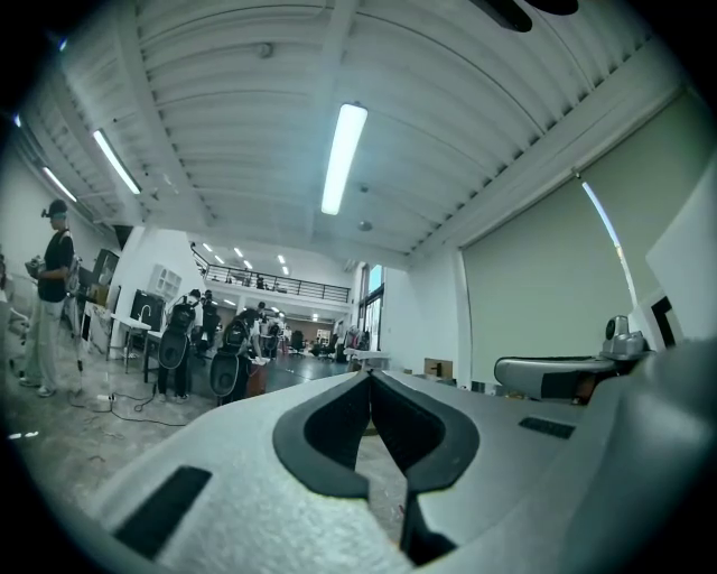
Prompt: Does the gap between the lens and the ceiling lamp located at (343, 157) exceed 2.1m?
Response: no

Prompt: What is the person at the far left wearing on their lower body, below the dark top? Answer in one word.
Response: Trousers

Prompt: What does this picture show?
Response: A fisheye view past a gripper with dark jaws shows a large white workshop-like room where several people are standing, some wearing gear on their backs.

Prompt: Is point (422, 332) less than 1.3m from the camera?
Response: no

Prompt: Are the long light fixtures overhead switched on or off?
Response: They are switched on.

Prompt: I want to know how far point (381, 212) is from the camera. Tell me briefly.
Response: Its depth is about 2.18m.

